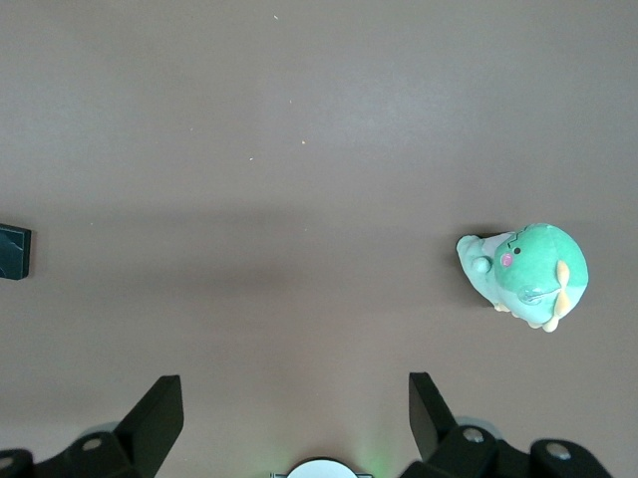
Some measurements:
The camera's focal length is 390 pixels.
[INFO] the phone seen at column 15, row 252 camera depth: 59.9 centimeters
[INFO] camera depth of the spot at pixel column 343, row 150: 58.3 centimeters
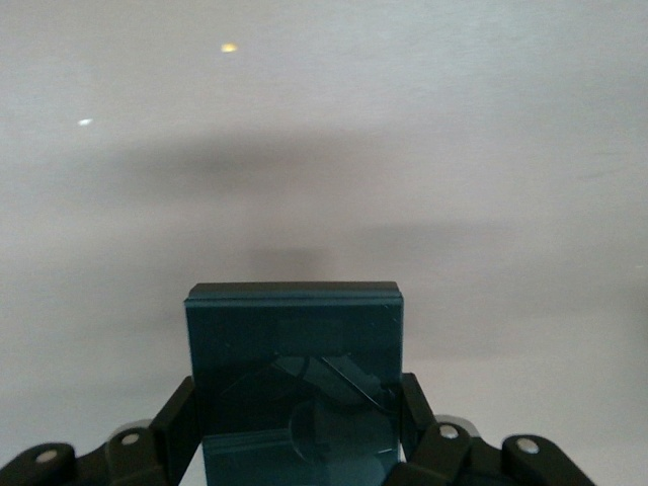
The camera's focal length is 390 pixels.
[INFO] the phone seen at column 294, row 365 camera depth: 13.6 centimeters
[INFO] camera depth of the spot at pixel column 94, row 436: 26.4 centimeters
